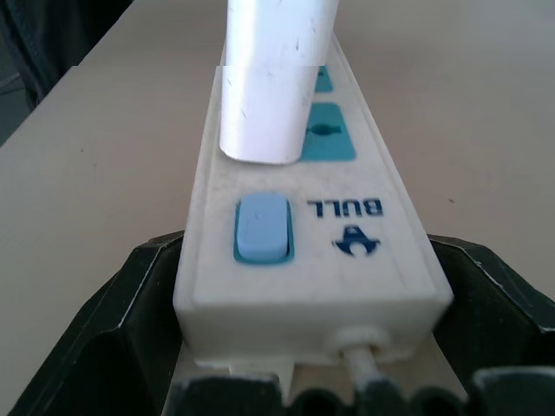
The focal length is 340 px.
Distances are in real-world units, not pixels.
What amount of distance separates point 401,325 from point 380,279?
0.44 inches

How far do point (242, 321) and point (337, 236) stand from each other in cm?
2.7

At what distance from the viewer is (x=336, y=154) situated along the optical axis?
0.09 metres

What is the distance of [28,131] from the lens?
0.580 ft

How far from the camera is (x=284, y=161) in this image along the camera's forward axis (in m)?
0.09

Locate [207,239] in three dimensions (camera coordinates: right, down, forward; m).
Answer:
(-0.014, 0.007, 0.075)

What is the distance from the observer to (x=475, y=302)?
0.221 feet

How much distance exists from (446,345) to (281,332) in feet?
0.12

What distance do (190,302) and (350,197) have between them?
45 millimetres

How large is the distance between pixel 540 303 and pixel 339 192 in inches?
1.77

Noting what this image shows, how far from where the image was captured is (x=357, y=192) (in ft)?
0.28

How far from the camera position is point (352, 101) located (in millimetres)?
115

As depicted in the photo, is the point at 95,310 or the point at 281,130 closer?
the point at 95,310

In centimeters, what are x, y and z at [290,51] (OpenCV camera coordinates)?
(0.4, -3.4, 7.3)

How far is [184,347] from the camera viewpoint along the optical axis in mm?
83

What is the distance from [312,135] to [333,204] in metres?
0.03

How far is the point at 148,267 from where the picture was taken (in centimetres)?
6.9

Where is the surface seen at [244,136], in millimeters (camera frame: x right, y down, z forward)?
(-7, -18, 85)

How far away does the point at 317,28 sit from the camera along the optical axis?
0.238ft
